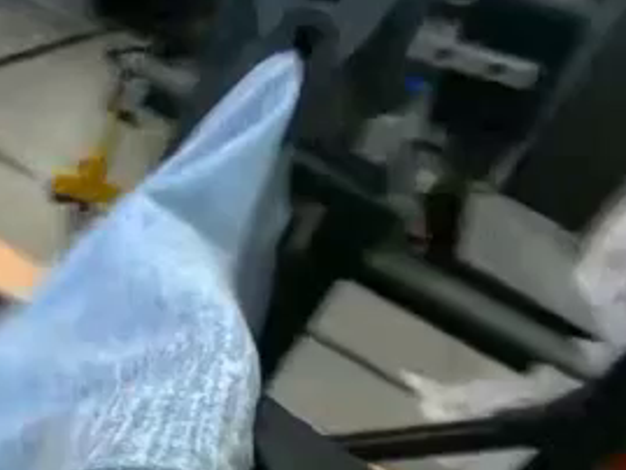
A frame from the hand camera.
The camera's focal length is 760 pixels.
How far away does pixel (259, 450) sit from the point where this was shot? A rough figure will do.
Estimated at 8 cm.
I want the one farther from the camera, pixel (610, 268) or pixel (457, 219).
Pixel (610, 268) is the more distant one.
whats closer to the camera pixel (589, 466) or pixel (324, 408)
Pixel (589, 466) is nearer the lens.
